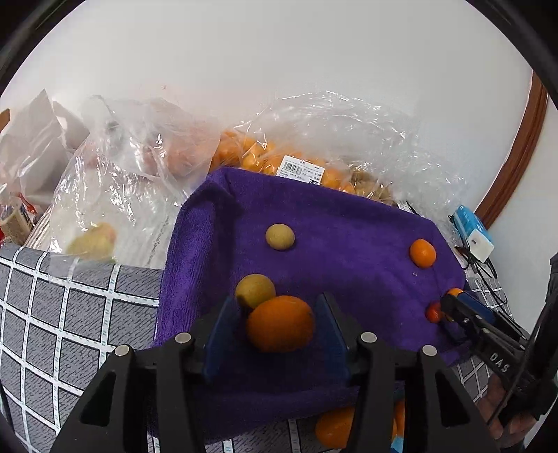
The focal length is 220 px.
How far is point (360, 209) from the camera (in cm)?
24.9
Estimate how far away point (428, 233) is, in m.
0.271
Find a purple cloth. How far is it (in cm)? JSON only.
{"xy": [353, 243], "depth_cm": 23.3}
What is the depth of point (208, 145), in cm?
21.8
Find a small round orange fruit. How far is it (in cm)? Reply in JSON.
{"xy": [421, 252], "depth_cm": 22.9}
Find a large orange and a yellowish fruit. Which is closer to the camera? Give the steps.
Large orange: pixel (279, 324), depth ≈ 10.9 cm
Yellowish fruit: pixel (279, 236), depth ≈ 18.2 cm
Compare the depths: 10.9 < 18.2
Closer to the camera: large orange
